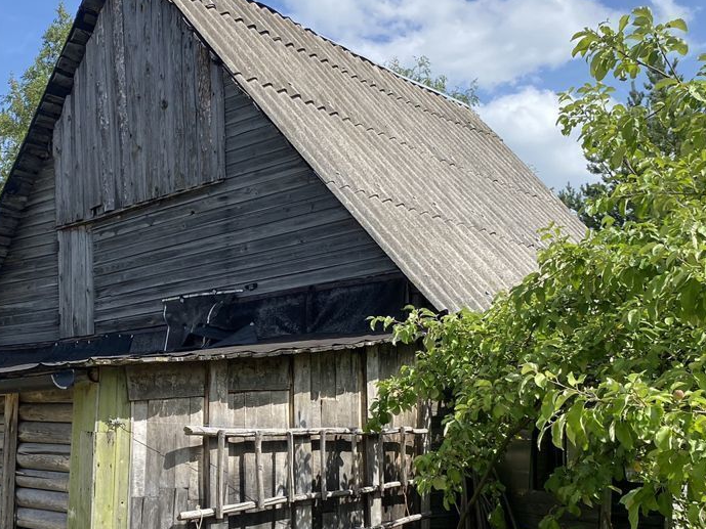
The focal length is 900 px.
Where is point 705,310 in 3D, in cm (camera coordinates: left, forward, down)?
(-140, 385, 18)

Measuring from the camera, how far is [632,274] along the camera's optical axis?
4357mm

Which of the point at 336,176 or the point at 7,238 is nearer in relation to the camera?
the point at 336,176

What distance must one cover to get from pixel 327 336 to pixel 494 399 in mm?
3560

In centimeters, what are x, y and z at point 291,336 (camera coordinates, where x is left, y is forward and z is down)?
(66, 966, 77)

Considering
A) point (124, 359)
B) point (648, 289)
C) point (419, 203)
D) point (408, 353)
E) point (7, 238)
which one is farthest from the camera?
point (7, 238)

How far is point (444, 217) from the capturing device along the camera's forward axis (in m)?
11.6

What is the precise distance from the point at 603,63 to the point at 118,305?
8.28m

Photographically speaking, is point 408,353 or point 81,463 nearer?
point 81,463

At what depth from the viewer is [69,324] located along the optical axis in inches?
496

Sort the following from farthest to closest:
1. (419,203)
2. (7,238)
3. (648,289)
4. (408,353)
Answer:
(7,238) > (419,203) > (408,353) > (648,289)

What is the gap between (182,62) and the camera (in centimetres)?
1119

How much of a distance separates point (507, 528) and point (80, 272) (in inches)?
267

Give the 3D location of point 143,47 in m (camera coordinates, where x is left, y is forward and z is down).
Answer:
(2.77, 11.69, -2.89)

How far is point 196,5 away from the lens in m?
11.6

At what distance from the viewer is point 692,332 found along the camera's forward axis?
212 inches

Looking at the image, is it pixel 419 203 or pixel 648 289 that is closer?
pixel 648 289

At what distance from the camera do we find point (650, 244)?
14.3ft

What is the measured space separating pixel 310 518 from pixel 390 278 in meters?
2.74

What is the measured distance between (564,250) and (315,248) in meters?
4.85

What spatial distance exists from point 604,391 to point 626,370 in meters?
0.90

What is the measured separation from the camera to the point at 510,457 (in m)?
9.42

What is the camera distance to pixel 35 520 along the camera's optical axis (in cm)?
660
